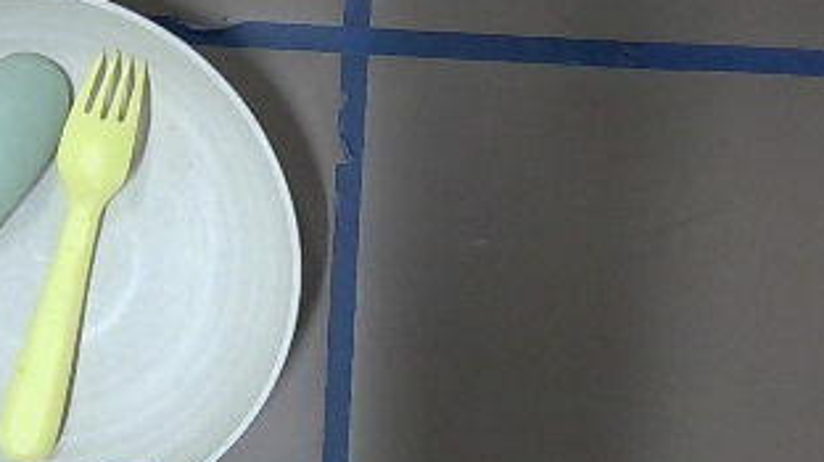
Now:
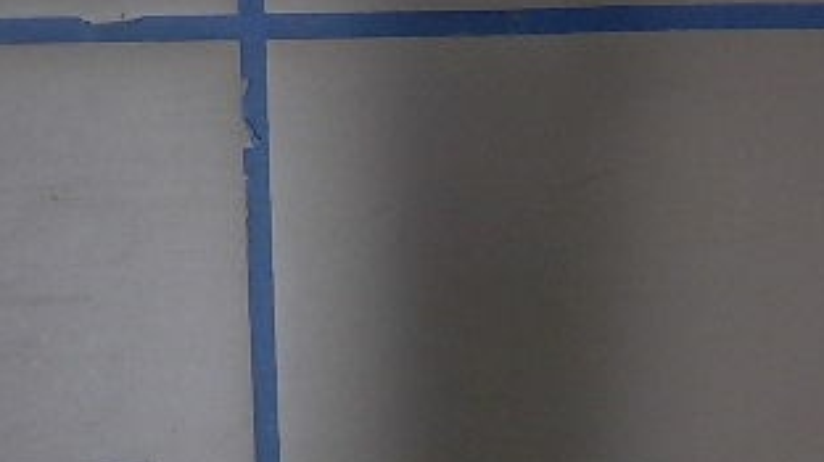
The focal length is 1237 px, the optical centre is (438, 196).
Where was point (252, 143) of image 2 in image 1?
[346, 160]
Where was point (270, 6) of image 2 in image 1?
[377, 20]
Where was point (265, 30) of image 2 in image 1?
[369, 44]
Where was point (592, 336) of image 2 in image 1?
[678, 383]
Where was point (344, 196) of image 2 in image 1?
[435, 221]
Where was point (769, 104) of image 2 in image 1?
out of view
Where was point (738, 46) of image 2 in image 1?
out of view
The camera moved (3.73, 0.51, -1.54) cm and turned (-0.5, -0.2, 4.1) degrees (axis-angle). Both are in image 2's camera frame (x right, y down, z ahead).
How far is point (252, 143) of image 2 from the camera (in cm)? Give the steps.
In image 1: (346, 160)
Lens distortion: small
Corrected for the turn = (346, 160) rotated by (0.5, 0.2, -4.1) degrees = (348, 156)
Parallax in x = 348 - 252 = 96 px
Pixels from centre = 348 - 438 = -90 px
Depth = (focal length * move right - pixels from centre * move ahead) / parallax = (1237 * 3.73 - (-90) * (-1.54)) / 96 = (4614.01 - 138.6) / 96 = 4475.41 / 96 = 46.6 cm
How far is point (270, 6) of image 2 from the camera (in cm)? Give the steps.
In image 1: (377, 20)
Lens distortion: small
Corrected for the turn = (377, 20) rotated by (0.5, 0.2, -4.1) degrees = (368, 14)
Parallax in x = 368 - 270 = 98 px
Pixels from centre = 368 - 438 = -70 px
Depth = (focal length * move right - pixels from centre * move ahead) / parallax = (1237 * 3.73 - (-70) * (-1.54)) / 98 = (4614.01 - 107.8) / 98 = 4506.21 / 98 = 46.0 cm
